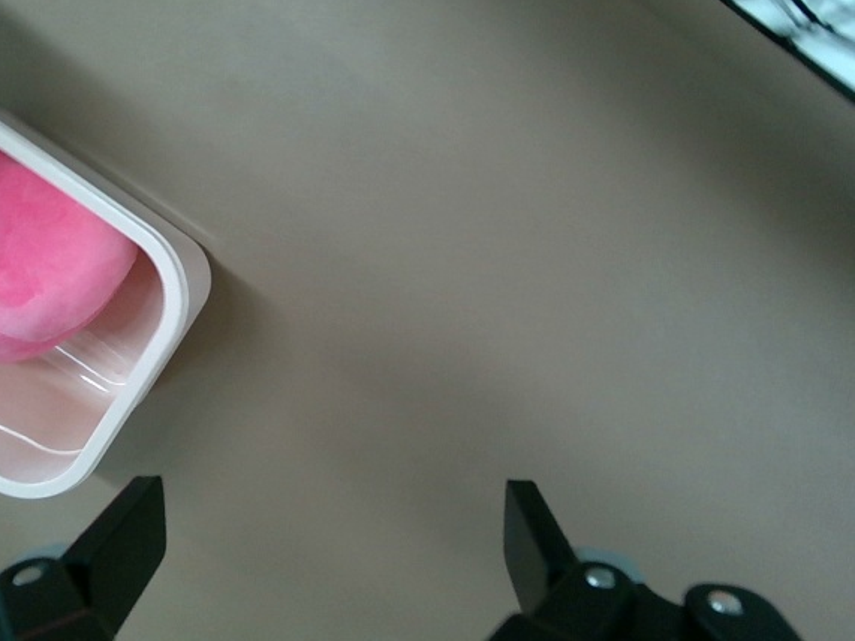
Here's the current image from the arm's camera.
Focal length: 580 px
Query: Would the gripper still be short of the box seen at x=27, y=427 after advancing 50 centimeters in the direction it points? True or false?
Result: false
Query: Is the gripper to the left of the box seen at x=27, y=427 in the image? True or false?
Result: false
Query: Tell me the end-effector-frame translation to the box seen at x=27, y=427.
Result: left 28.4 centimeters, down 9.9 centimeters, forward 31.6 centimeters
